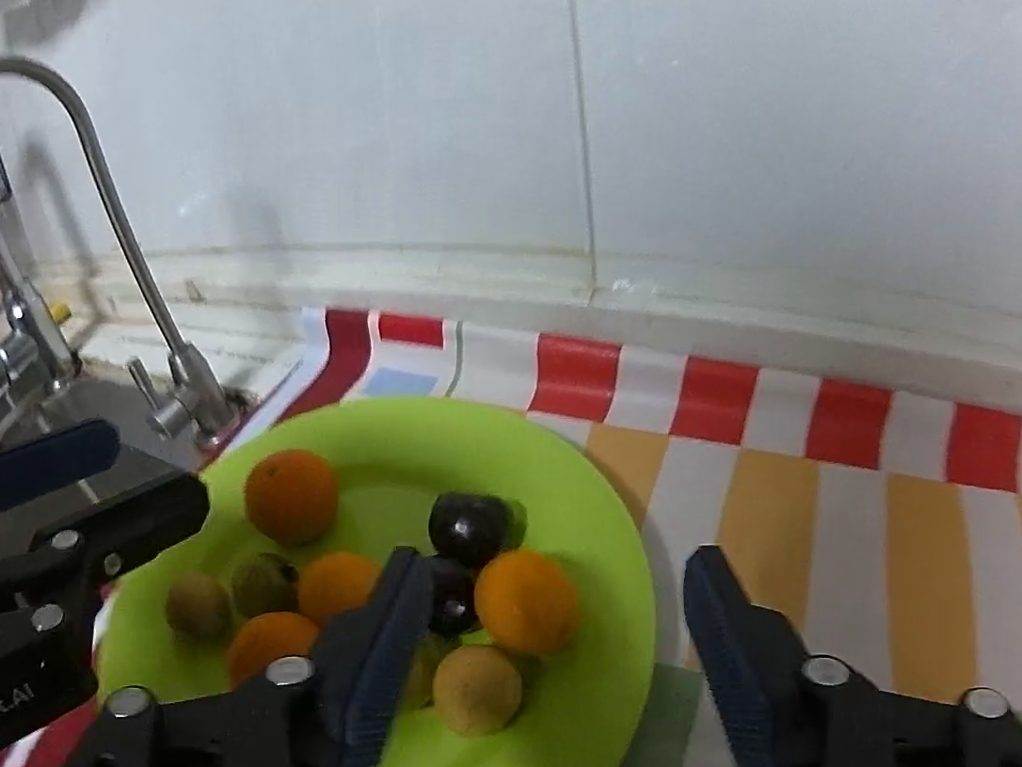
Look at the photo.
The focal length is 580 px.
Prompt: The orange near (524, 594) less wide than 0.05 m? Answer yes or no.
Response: yes

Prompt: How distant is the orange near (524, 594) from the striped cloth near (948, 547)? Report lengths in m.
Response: about 0.17 m

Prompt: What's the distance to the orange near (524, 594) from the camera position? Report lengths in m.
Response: about 0.17 m

